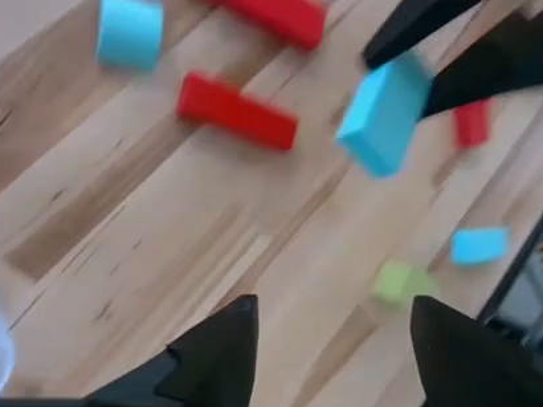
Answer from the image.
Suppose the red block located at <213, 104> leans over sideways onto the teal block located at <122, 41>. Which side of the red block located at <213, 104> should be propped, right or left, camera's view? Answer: left
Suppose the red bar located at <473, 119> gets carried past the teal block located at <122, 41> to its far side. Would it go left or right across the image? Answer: left
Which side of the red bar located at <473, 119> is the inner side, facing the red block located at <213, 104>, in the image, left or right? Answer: left
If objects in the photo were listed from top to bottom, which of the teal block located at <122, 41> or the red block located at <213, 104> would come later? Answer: the red block
